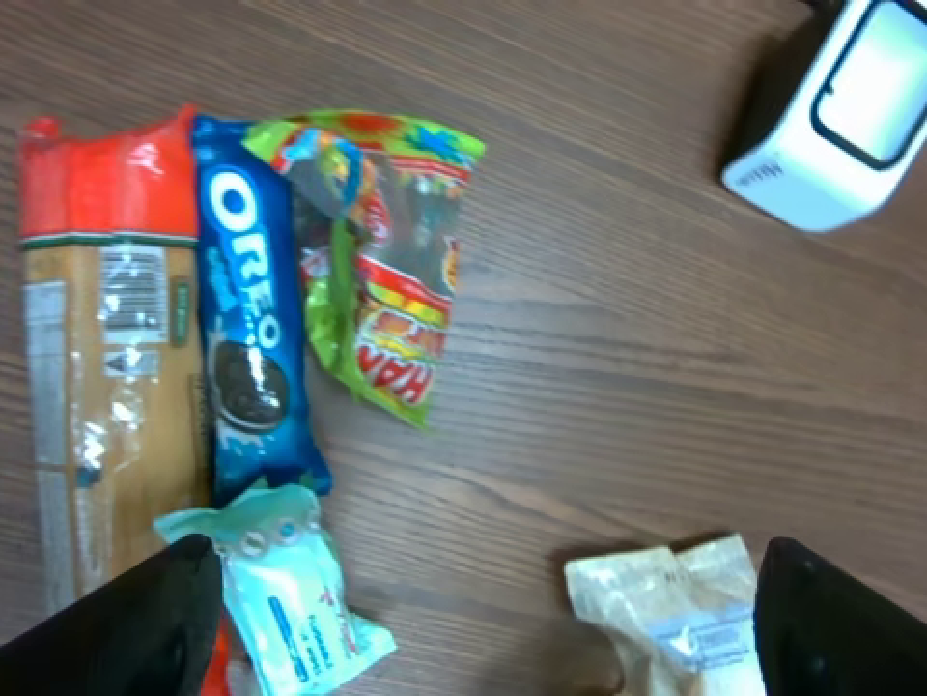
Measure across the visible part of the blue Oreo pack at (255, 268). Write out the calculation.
Actual size ≈ 17.9 cm
Endpoints: (244, 123), (272, 485)
Apparent size = √((272 - 244)² + (485 - 123)²) = 363 px
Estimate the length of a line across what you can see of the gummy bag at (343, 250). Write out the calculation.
Actual size ≈ 12.7 cm
Endpoints: (321, 362), (371, 114)
Apparent size = √((371 - 321)² + (362 - 114)²) = 253 px
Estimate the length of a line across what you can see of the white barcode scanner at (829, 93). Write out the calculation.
Actual size ≈ 10.6 cm
Endpoints: (770, 56), (918, 148)
Apparent size = √((918 - 770)² + (148 - 56)²) = 174 px
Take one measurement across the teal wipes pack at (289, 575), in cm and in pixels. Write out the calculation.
Actual size ≈ 5.4 cm
Endpoints: (230, 614), (334, 547)
Apparent size = √((334 - 230)² + (614 - 547)²) = 124 px
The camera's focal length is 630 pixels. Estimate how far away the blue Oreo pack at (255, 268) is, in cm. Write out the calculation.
Depth = focal length · actual size / apparent size = 630 · 17.9 / 363 = 31.1 cm
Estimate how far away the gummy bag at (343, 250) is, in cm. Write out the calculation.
Depth = focal length · actual size / apparent size = 630 · 12.7 / 253 = 31.6 cm
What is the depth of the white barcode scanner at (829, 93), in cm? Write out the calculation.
Depth = focal length · actual size / apparent size = 630 · 10.6 / 174 = 38.4 cm
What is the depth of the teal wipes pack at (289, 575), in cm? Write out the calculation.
Depth = focal length · actual size / apparent size = 630 · 5.4 / 124 = 27.4 cm
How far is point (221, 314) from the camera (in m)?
0.302
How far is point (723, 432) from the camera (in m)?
0.418
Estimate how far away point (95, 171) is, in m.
0.276
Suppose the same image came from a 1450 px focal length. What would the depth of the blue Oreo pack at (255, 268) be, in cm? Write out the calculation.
Depth = focal length · actual size / apparent size = 1450 · 17.9 / 363 = 71.5 cm
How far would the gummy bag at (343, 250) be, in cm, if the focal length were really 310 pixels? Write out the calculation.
Depth = focal length · actual size / apparent size = 310 · 12.7 / 253 = 15.6 cm
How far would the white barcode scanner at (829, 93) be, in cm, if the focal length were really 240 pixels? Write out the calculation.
Depth = focal length · actual size / apparent size = 240 · 10.6 / 174 = 14.6 cm
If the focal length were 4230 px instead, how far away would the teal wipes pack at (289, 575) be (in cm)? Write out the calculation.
Depth = focal length · actual size / apparent size = 4230 · 5.4 / 124 = 184.2 cm
